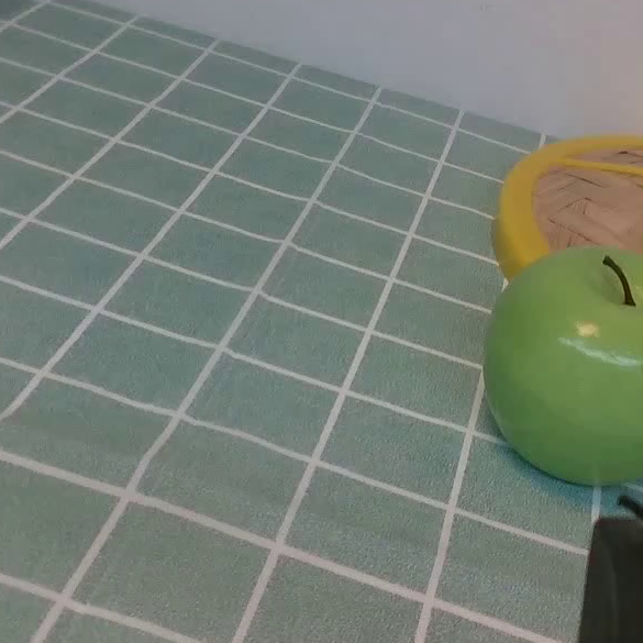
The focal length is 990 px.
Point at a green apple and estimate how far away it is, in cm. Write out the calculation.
Pixel: (606, 357)
Endpoints: (588, 484), (618, 249)
Size in pixels = √((618 − 588)² + (484 − 249)²) = 237 px
Physical size ≈ 7.9 cm
Distance from the camera = focal length × physical size ÷ size in pixels = 990 × 7.9 ÷ 237 = 33.0 cm
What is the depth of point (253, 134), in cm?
49.1
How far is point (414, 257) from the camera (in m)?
0.439
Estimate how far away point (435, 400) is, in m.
0.367
